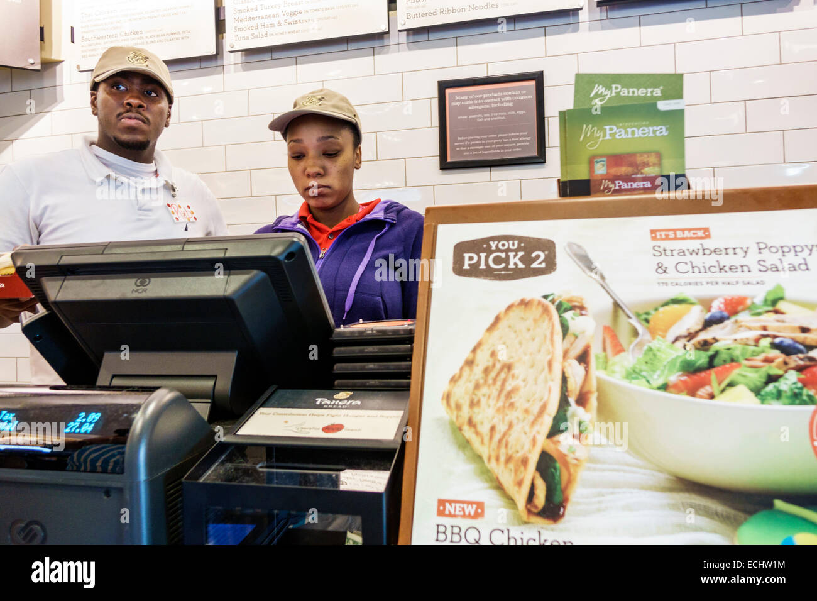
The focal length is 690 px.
From where the picture was taken, the pos monitor at column 181, row 317 is about 0.89 metres away.
The actual distance between the pos monitor at column 181, row 317 and the tan baseball cap at column 318, row 107 is close to 0.84 metres.
The estimate for the length of the pos monitor at column 181, row 317 is 0.40 metres.
